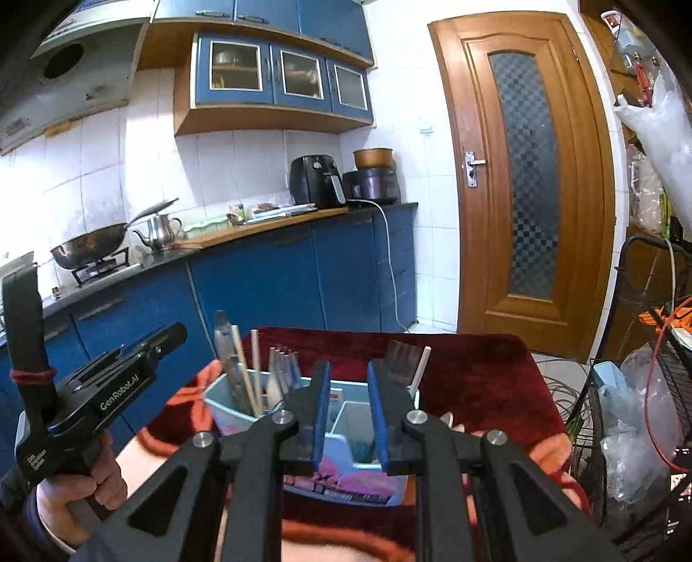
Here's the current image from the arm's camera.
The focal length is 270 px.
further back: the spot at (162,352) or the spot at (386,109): spot at (386,109)
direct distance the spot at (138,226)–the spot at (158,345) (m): 1.06
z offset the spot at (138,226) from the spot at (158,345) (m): 0.67
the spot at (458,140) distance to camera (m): 1.05
